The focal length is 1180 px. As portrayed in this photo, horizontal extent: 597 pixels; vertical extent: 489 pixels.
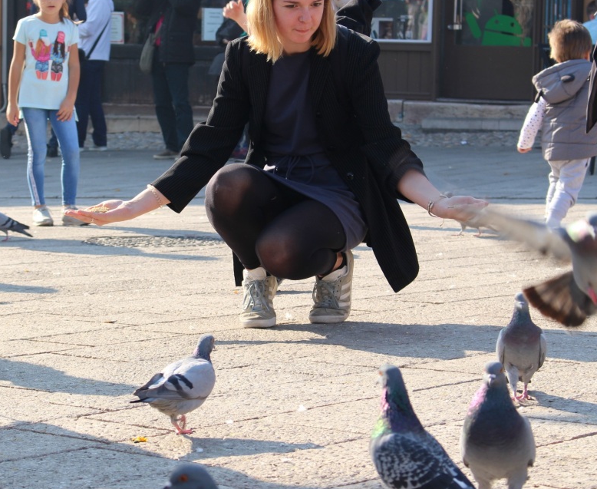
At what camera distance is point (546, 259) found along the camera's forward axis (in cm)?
387

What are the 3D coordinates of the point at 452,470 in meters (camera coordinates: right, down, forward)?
(0.35, 0.52, 2.73)

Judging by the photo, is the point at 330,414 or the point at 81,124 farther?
the point at 81,124

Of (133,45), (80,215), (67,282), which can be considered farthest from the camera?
(133,45)

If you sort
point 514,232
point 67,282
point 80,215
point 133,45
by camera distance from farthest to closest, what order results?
point 133,45 → point 67,282 → point 80,215 → point 514,232

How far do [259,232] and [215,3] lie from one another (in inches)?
412

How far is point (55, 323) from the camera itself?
5.40 metres

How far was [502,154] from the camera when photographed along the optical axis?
13099mm

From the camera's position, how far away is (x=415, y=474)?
2.72 metres

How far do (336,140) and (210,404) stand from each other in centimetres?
159

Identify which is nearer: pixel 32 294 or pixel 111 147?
pixel 32 294

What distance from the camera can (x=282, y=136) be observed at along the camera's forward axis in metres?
5.25

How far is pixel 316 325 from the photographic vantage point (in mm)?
5365

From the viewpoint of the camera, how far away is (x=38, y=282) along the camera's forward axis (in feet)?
21.5

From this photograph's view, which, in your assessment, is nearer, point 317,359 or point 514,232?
point 514,232

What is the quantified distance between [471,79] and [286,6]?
33.7 ft

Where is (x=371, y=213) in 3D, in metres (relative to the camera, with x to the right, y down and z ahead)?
(0.32, -0.13, 5.14)

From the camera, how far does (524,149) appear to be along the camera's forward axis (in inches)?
308

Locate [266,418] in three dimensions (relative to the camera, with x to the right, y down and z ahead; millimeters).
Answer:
(-104, 568, 3855)

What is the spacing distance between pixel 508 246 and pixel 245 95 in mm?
1857

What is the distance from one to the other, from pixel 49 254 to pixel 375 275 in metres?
2.17

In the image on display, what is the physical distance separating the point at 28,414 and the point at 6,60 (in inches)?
482

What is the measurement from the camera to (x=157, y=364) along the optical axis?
460 cm
